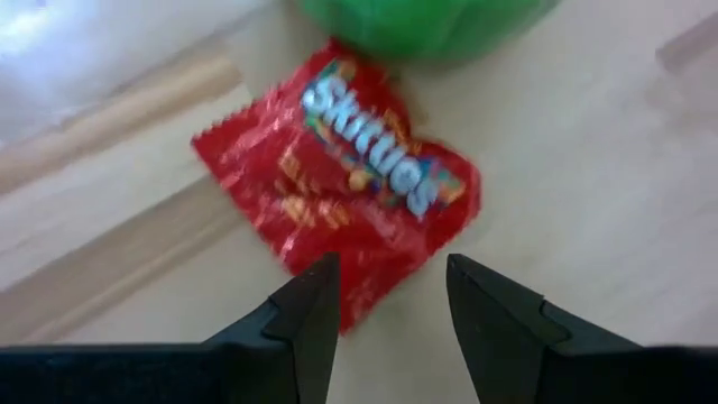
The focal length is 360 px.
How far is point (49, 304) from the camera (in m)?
0.119
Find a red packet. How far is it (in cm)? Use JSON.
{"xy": [341, 184], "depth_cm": 12.2}
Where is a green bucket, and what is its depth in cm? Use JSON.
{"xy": [421, 23], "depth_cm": 10.1}
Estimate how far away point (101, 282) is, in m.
0.121
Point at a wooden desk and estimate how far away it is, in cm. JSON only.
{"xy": [594, 192], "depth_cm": 13.5}
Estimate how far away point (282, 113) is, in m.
0.126
